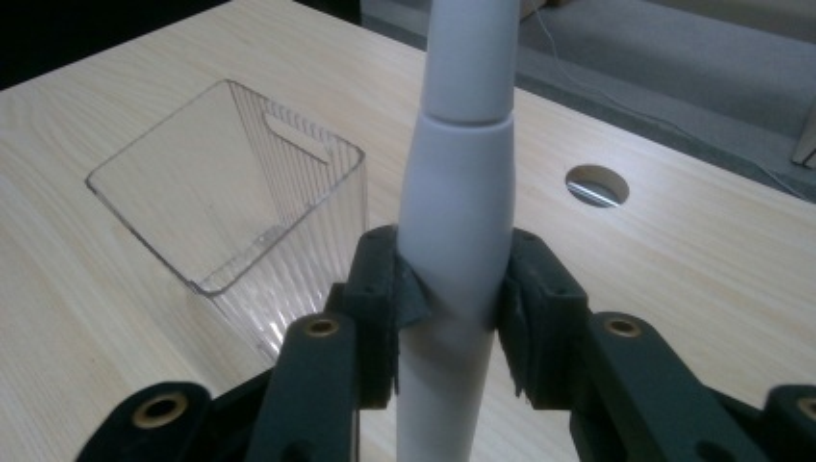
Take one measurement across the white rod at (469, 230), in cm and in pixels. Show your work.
Physical size ≈ 2.3 cm
Opposite edges: (399, 229), (510, 232)
Size in pixels = √((510 - 399)² + (232 - 229)²) = 111 px
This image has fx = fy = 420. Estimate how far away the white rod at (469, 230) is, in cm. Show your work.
Distance from the camera = focal length × physical size / size in pixels = 420 × 2.3 / 111 = 8.7 cm
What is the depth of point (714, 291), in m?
0.279
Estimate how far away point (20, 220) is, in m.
0.328
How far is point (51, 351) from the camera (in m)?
0.257
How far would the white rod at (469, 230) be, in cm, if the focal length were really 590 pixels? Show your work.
Distance from the camera = focal length × physical size / size in pixels = 590 × 2.3 / 111 = 12.2 cm
